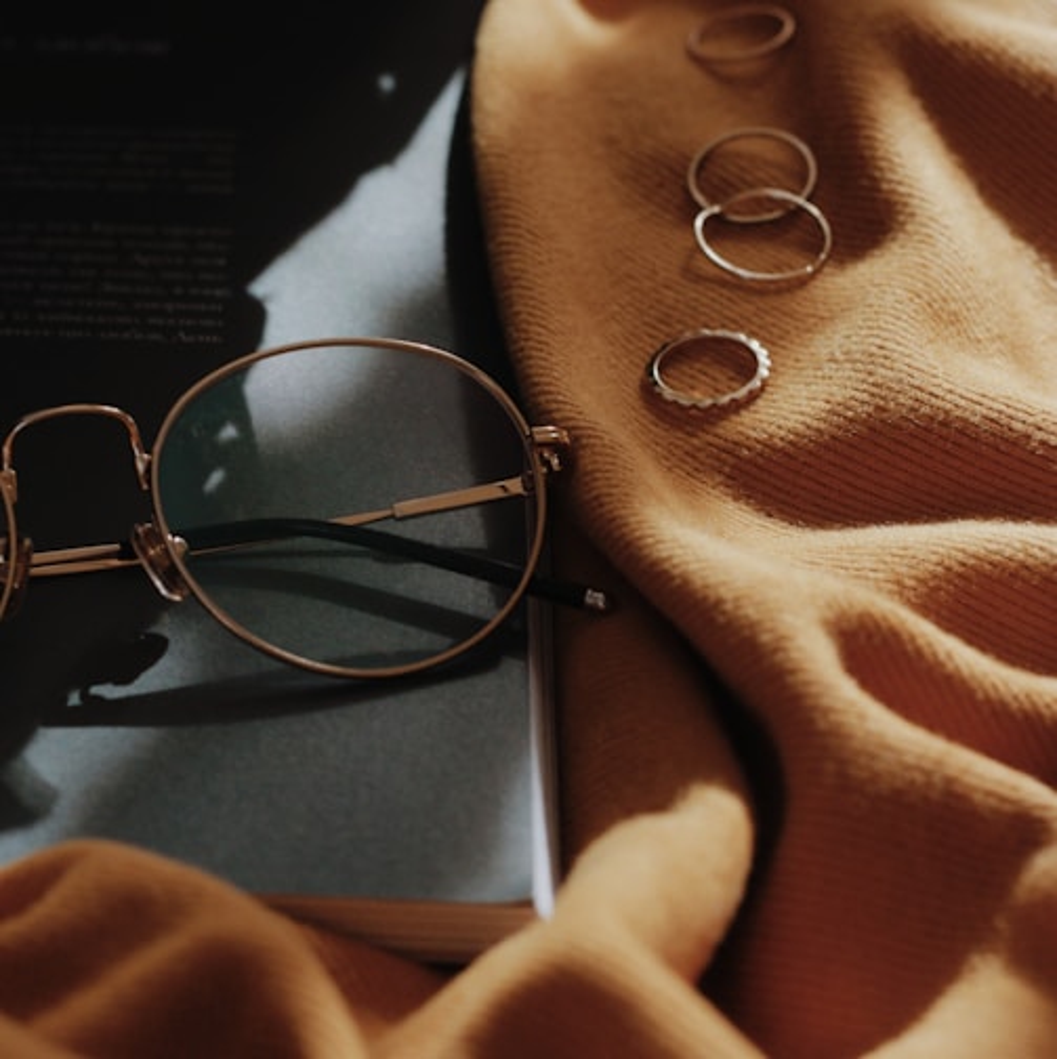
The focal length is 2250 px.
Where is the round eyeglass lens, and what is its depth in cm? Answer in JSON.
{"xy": [351, 501], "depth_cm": 29.4}
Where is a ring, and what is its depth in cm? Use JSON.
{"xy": [753, 272], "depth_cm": 31.1}
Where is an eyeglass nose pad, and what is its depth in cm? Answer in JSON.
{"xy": [160, 562], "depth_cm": 28.6}
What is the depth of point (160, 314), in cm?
31.4
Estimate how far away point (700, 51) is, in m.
0.340
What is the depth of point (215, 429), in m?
0.295
